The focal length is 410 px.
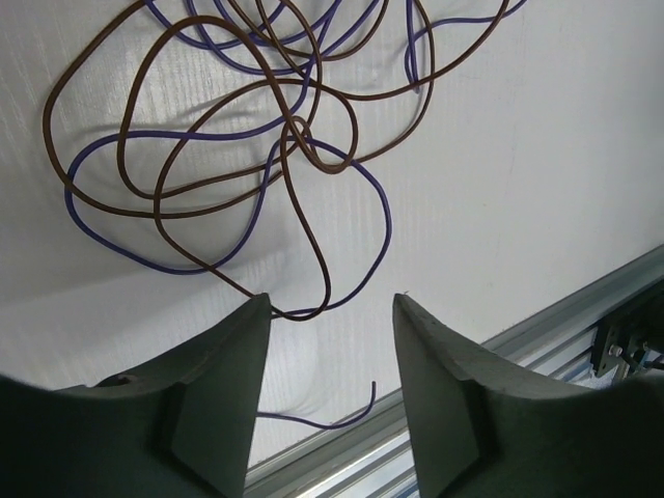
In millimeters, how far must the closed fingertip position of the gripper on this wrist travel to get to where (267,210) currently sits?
42

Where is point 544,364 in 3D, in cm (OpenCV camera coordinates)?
(20.0, 9.3, 34.7)

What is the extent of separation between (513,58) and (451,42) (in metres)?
0.045

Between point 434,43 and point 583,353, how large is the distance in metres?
0.352

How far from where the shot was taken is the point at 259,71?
0.141 m

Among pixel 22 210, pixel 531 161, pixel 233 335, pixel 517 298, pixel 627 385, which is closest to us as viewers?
pixel 627 385

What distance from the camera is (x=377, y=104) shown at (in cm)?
17.0

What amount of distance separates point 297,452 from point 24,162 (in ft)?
0.610

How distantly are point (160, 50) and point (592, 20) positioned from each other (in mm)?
240

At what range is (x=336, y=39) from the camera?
0.151 metres

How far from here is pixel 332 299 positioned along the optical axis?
7.64 inches

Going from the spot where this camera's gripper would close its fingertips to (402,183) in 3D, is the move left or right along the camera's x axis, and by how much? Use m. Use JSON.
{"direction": "right", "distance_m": 0.042}

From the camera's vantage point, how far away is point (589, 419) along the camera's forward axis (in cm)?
3.7

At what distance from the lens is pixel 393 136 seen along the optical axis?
0.180 m

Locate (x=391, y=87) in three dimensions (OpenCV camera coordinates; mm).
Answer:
(32, -73, 170)

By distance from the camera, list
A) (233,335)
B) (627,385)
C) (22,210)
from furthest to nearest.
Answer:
1. (22,210)
2. (233,335)
3. (627,385)

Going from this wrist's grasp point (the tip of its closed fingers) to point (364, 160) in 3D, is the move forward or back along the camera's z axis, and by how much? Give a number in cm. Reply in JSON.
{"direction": "forward", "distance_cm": 2.7}

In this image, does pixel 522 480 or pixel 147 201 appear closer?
pixel 522 480

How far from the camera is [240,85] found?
0.140m

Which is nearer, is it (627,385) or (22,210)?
(627,385)

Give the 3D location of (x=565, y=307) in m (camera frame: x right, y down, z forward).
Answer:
(0.209, 0.041, 0.331)

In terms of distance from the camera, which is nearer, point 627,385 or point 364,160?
point 627,385

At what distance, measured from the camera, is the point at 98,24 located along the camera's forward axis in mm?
115

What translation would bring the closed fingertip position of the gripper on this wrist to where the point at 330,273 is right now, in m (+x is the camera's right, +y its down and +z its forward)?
(0.007, -0.010, 0.039)

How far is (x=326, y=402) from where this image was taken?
0.218m

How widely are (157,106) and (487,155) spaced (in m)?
0.167

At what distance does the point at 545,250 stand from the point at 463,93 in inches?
5.76
